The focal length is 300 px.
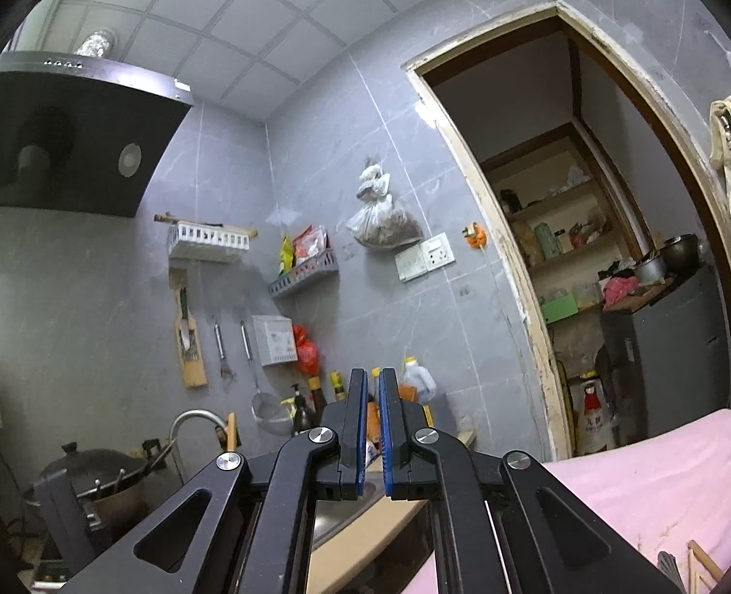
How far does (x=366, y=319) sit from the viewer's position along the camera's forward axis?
36.49 inches

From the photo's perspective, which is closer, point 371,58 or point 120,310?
point 120,310

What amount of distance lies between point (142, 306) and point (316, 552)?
0.716 metres

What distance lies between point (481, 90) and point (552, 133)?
652mm

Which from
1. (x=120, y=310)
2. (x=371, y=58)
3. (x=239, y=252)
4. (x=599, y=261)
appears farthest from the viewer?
(x=599, y=261)

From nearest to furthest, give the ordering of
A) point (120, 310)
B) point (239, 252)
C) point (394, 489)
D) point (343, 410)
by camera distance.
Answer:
1. point (394, 489)
2. point (343, 410)
3. point (120, 310)
4. point (239, 252)

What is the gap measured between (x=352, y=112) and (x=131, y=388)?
1.166 m

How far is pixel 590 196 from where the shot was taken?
151.8cm

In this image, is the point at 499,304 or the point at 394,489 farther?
the point at 499,304

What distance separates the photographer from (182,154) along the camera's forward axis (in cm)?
87.3

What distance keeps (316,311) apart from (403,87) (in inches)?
34.65

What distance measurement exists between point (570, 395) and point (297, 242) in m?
1.720

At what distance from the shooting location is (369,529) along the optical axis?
1.211ft

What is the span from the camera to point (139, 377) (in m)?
0.571

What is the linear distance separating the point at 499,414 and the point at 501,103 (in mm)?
1826

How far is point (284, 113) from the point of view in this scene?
1237 millimetres

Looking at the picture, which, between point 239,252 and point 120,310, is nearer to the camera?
point 120,310

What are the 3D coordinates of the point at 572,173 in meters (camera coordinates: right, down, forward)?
(1.405, -0.849, 1.532)

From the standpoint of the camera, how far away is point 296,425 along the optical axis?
802mm

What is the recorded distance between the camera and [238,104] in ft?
3.772

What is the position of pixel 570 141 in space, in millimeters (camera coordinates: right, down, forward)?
(1421, -1087, 1491)

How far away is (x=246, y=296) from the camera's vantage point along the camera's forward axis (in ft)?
3.115

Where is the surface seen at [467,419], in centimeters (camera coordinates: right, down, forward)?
(27.6, 33.3, 72.8)
